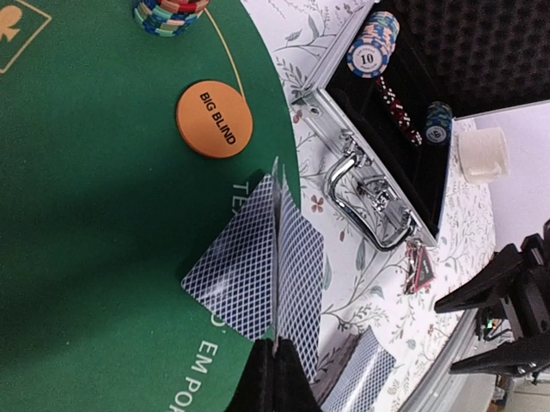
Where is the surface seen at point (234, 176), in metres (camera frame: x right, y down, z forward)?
(-0.023, -0.015, 0.171)

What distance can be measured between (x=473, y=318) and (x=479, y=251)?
13.3cm

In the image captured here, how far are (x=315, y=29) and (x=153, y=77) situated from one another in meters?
0.17

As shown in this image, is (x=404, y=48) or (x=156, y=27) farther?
(x=404, y=48)

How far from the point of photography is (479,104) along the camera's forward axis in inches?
12.19

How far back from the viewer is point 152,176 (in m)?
0.14

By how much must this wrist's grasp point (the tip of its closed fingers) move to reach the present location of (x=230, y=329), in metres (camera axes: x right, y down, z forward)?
(-0.024, 0.021, 0.063)

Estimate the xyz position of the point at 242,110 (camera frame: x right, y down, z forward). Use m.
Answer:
(-0.018, -0.057, 0.175)

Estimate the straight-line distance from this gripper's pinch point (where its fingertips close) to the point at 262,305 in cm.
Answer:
6.9

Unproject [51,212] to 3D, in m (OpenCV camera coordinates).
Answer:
(-0.102, 0.005, 0.108)

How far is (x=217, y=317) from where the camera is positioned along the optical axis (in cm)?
15.3

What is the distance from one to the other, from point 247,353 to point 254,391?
0.11 m

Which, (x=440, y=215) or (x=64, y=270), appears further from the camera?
(x=440, y=215)

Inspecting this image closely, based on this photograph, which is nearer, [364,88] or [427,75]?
[364,88]

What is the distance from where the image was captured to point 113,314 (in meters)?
0.12

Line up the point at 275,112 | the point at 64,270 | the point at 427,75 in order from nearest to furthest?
the point at 64,270 < the point at 275,112 < the point at 427,75

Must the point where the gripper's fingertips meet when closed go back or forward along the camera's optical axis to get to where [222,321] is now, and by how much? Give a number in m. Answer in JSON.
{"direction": "forward", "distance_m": 0.061}

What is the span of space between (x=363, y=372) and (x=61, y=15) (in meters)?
0.32

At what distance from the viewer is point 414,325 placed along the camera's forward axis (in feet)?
0.95

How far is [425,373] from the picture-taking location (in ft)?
1.01

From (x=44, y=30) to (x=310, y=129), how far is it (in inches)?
7.60

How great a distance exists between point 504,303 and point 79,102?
34.3cm

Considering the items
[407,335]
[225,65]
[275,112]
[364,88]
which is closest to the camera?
[225,65]

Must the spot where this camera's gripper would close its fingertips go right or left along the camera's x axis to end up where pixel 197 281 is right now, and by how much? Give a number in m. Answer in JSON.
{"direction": "left", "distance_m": 0.040}

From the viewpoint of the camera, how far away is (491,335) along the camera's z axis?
1.718ft

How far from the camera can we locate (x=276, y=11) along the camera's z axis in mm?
213

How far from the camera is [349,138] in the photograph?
0.661 feet
